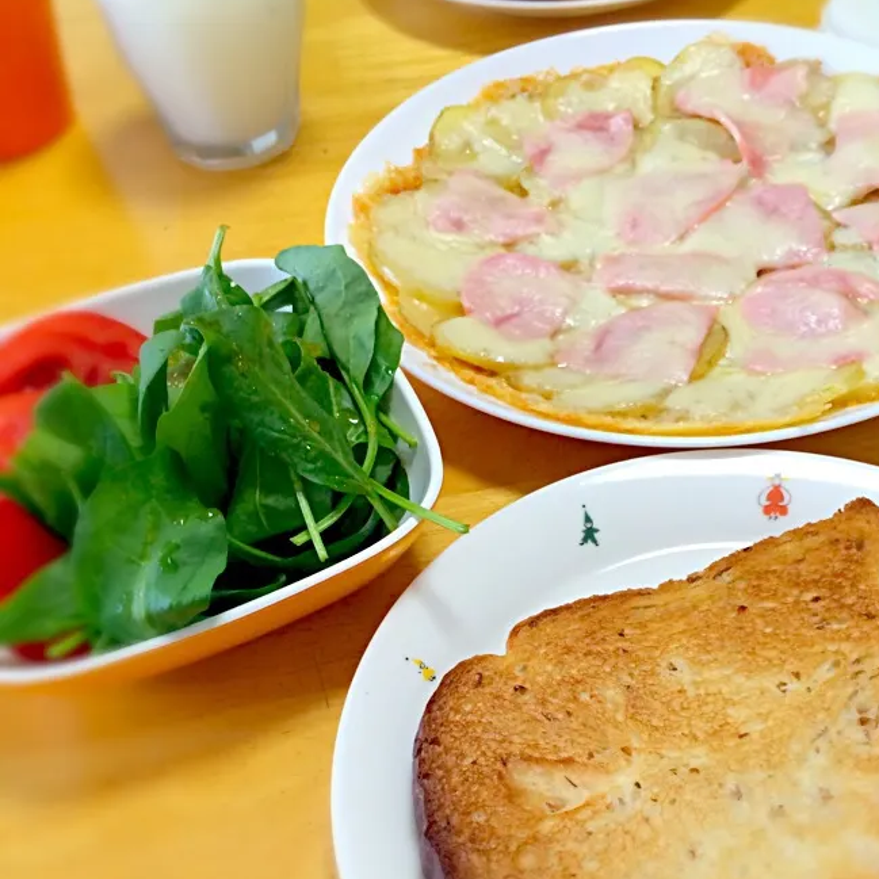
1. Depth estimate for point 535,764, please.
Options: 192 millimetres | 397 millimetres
397 millimetres
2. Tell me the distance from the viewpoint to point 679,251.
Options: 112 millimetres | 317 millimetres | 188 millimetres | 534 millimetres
534 millimetres
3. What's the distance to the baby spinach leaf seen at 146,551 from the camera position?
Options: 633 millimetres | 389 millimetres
389 millimetres
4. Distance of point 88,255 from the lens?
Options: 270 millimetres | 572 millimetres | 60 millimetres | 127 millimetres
572 millimetres
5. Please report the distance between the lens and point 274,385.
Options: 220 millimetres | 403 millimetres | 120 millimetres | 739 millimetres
403 millimetres
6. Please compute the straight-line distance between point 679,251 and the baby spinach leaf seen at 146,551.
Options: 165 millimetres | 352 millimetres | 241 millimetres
241 millimetres
